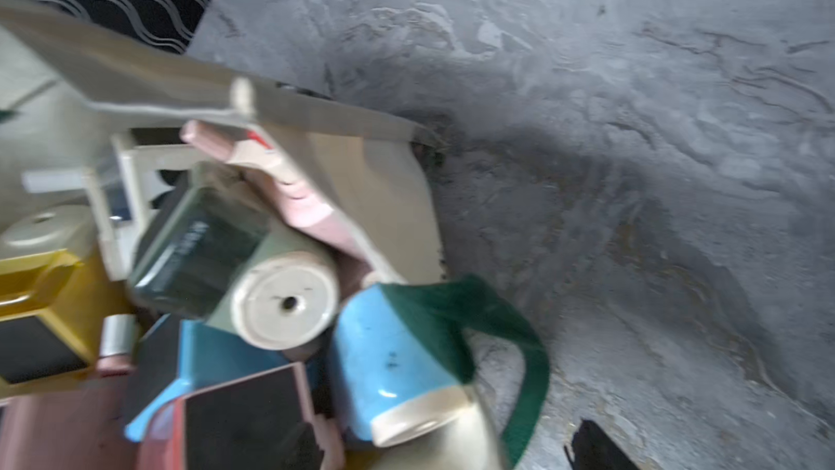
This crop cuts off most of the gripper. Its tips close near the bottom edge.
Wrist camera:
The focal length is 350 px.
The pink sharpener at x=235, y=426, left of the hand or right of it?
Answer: Left
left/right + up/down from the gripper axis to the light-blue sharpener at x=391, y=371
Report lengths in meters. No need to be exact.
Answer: 0.03 meters to the left, 0.04 meters down
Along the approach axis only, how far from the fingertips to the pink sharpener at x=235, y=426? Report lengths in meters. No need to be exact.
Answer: 0.04 meters
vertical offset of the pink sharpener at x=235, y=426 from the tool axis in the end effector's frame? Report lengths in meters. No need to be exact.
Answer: 0.05 meters down
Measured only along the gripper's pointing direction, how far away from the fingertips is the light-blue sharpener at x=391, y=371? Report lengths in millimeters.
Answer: 65 millimeters
